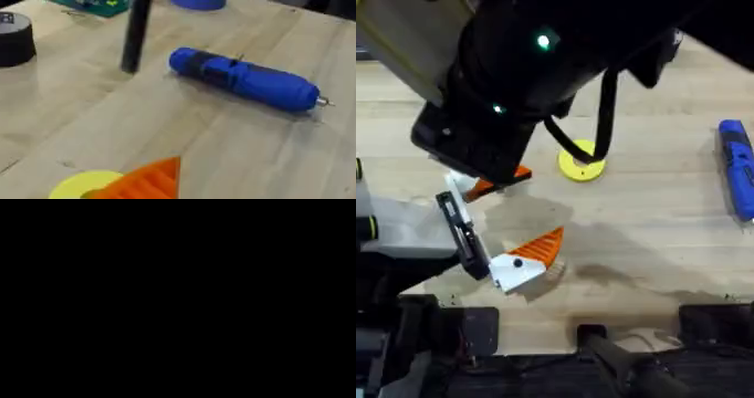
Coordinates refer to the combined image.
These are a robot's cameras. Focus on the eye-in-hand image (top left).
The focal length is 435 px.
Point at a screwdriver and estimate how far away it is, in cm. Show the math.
Pixel: (245, 80)
Endpoints: (240, 97), (251, 63)
Size in the image = √((251 − 240)² + (97 − 63)²) = 36 px
True size ≈ 4.6 cm
Depth = focal length × true size ÷ size in the image = 435 × 4.6 ÷ 36 = 55.6 cm
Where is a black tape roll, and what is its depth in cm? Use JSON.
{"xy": [1, 38], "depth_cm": 56.3}
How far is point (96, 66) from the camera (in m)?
0.62
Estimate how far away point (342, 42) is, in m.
0.79
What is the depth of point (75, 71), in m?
0.60
